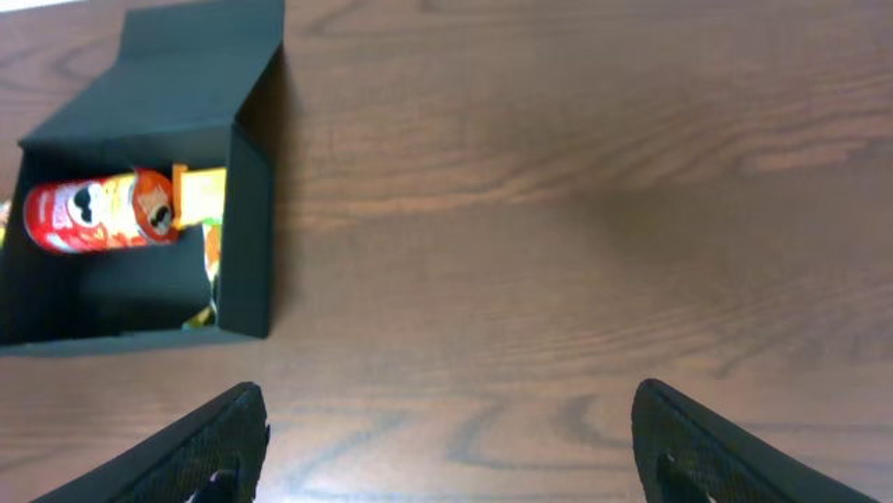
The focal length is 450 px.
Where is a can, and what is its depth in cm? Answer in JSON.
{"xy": [101, 214], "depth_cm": 38.6}
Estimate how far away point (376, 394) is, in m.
0.390
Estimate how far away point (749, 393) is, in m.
0.366
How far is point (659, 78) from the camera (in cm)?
46.1
